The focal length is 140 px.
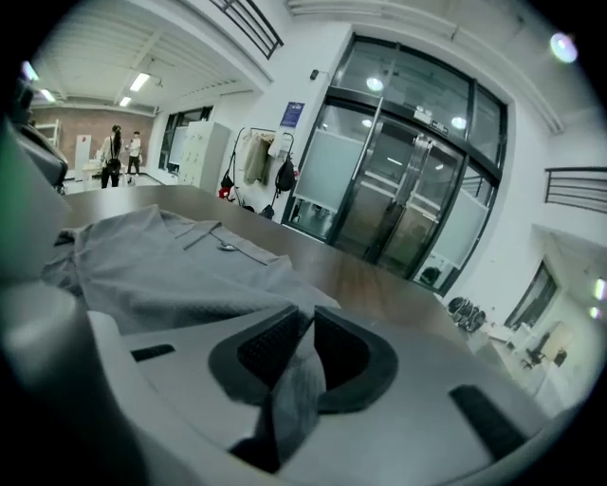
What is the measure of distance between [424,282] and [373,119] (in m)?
3.028

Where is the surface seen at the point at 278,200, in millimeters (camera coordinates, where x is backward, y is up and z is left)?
(-2364, 620, 465)

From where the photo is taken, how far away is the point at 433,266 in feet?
6.769

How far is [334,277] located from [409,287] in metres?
0.284

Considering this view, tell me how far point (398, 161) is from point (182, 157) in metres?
4.053

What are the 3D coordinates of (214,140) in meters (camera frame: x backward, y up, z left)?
(-2.044, 1.765, 1.650)

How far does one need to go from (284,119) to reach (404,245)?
2.859 m

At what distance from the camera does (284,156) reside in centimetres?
206.3

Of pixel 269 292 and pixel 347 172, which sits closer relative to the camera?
pixel 269 292

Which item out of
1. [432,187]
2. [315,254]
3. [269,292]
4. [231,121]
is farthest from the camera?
[231,121]

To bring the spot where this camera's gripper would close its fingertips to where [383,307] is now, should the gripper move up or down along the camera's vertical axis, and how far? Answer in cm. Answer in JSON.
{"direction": "down", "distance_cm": 9.1}

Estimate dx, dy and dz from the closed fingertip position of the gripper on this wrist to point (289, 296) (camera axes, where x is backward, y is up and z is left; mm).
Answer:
(-95, -35, 17)

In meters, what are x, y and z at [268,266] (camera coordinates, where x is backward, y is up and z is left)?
(-0.251, -0.052, 0.066)

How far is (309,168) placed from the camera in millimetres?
2349

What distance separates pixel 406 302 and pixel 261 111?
3.072 meters

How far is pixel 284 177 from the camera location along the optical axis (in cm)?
181.8

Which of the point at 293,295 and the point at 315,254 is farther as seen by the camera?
the point at 315,254

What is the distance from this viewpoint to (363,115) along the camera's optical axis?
183.3 centimetres

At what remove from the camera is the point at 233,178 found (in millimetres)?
2319

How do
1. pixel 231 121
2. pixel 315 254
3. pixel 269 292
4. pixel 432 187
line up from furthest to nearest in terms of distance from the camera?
pixel 231 121 > pixel 432 187 > pixel 315 254 > pixel 269 292

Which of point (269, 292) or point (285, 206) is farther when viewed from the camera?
point (285, 206)

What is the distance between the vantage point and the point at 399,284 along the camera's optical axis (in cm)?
38.1

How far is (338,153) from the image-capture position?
7.007 ft

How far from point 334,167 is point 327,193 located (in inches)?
17.44

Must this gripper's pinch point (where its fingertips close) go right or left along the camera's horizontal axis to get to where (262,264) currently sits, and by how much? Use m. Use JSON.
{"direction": "left", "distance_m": 0.073}

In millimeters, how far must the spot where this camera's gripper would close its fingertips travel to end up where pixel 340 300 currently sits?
162

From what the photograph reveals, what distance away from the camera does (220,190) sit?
2.108 metres
